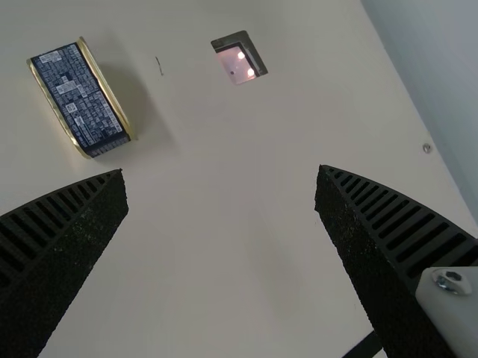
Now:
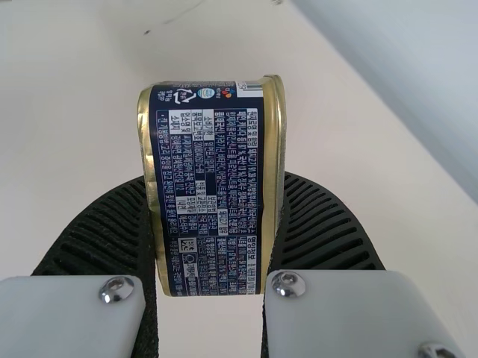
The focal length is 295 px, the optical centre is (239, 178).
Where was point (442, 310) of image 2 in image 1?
hidden
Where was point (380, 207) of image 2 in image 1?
[347, 110]
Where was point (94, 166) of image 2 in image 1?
out of view
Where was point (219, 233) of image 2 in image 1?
moved
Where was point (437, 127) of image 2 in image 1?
[417, 53]
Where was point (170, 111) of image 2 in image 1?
moved
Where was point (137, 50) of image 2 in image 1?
out of view
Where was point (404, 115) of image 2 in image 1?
[390, 38]
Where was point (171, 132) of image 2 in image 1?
moved
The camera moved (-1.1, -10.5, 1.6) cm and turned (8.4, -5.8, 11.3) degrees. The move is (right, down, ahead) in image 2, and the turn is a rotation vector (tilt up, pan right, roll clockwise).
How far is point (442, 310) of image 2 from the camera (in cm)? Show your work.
In image 1: hidden, so can't triangulate
Depth ≈ 34.9 cm
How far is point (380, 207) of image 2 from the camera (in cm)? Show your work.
In image 1: (347, 110)
Lens distortion: small
Corrected for the turn = (347, 110) rotated by (-8.4, 5.8, -11.3) degrees = (367, 129)
Disparity in y = 129 − 207 = -78 px
Pixels from centre = 129 − 178 = -49 px
Depth = (focal length × move down − pixels from centre × move ahead) ÷ disparity = (295 × (-10.5) − (-49) × 1.6) ÷ (-78) = (-3097.5 − (-78.4)) ÷ (-78) = -3019.1 ÷ (-78) = 38.7 cm
